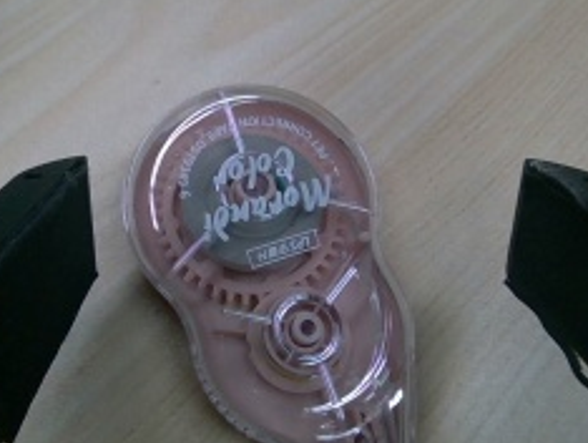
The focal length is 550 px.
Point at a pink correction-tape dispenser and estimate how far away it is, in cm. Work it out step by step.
Position in the image: (247, 190)
Opposite edges: (178, 311), (379, 256)
Span in pixels = √((379 - 178)² + (311 - 256)²) = 208 px
Physical span ≈ 4.0 cm
Depth = focal length × physical span / span in pixels = 550 × 4.0 / 208 = 10.6 cm
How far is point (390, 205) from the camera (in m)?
0.12
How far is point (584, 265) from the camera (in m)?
0.08
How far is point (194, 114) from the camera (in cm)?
11.5
